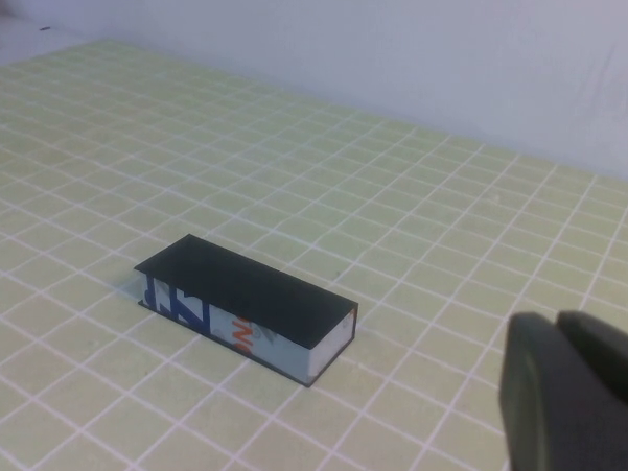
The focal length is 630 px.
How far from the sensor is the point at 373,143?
857 millimetres

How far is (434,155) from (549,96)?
0.15m

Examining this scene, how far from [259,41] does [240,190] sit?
346 millimetres

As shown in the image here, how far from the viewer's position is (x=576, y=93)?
757mm

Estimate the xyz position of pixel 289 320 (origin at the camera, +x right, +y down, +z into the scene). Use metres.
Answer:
(-0.018, 0.064, 0.474)

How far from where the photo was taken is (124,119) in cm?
87.4

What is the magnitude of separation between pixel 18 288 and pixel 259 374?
9.45 inches

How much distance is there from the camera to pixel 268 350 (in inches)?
18.43

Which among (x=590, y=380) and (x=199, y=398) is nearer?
(x=590, y=380)

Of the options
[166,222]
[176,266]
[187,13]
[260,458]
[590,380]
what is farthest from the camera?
[187,13]

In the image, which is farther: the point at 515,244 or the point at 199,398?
the point at 515,244

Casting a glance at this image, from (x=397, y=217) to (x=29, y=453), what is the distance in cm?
42.7

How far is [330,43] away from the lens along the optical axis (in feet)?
2.97

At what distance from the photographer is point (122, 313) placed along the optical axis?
21.07 inches

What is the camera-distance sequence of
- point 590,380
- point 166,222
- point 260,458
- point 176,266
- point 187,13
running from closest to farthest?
point 590,380, point 260,458, point 176,266, point 166,222, point 187,13

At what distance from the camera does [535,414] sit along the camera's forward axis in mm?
99

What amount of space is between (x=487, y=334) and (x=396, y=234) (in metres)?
0.17

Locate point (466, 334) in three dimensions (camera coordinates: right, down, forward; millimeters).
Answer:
(127, 83, 528)

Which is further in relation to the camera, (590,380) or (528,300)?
(528,300)

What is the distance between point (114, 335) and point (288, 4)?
586 millimetres

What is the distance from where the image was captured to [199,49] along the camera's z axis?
3.413 feet

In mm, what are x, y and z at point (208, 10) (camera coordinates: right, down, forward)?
(-164, -349, 997)

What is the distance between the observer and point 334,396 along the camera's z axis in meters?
0.46
